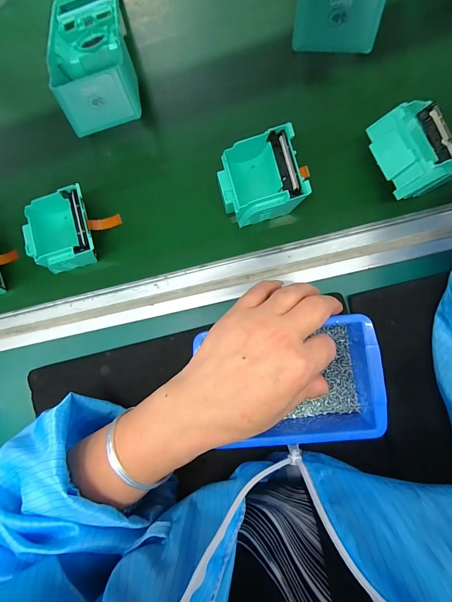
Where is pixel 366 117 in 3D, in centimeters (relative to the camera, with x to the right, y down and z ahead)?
(14.7, -19.1, 30.5)

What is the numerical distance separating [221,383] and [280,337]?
53 millimetres

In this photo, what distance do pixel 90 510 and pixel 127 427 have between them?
0.183 ft

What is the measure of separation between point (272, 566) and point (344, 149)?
365 mm

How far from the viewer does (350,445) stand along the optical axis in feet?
0.958

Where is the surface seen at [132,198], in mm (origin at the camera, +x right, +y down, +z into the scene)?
(-114, -124, 355)

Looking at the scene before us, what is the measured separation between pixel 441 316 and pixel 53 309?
1.275 ft

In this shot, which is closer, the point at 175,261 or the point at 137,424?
the point at 137,424

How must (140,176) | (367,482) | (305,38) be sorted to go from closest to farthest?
(367,482), (305,38), (140,176)

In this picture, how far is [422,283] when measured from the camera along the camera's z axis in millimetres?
273

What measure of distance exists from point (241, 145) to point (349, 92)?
141 mm

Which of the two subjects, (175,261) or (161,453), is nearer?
(161,453)

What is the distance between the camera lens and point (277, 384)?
0.200 m

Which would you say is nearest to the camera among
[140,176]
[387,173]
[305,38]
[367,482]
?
[367,482]

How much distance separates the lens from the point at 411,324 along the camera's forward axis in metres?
0.277

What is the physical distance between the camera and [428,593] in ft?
0.447

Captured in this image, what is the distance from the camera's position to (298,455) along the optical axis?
0.238 meters

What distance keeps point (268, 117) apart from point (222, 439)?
35.0cm

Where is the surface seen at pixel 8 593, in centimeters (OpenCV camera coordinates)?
(-13.1, 17.7, 17.7)

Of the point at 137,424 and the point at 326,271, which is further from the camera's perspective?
the point at 326,271

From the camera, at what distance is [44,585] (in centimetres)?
18.1

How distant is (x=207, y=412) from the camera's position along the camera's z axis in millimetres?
203

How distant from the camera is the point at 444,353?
0.251 metres
